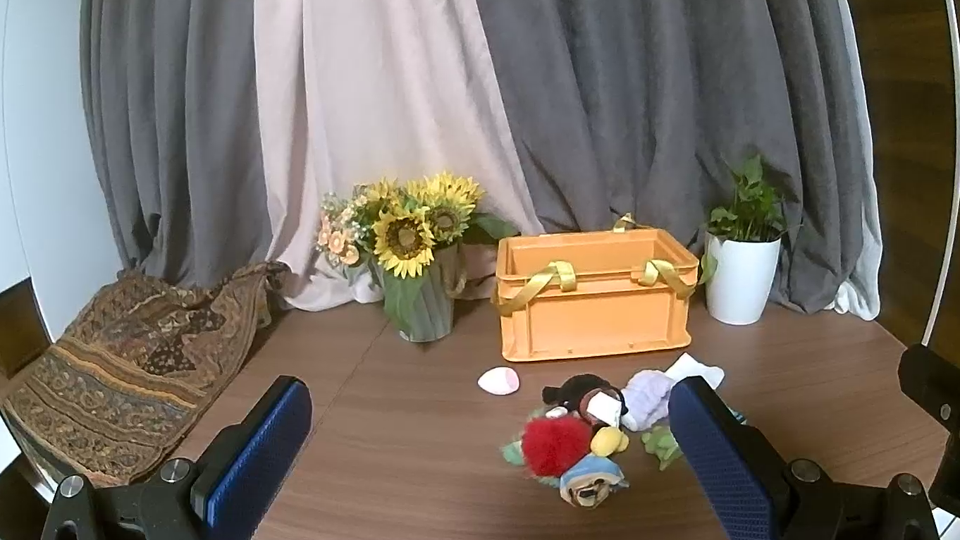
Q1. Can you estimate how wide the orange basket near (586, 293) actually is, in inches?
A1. 11.5in wide.

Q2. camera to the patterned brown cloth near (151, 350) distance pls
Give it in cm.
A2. It's 62.0cm away.

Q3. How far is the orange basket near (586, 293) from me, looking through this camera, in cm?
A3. It's roughly 58.1cm from the lens.

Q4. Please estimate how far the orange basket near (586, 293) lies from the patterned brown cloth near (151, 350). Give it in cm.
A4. Just about 78.0cm.

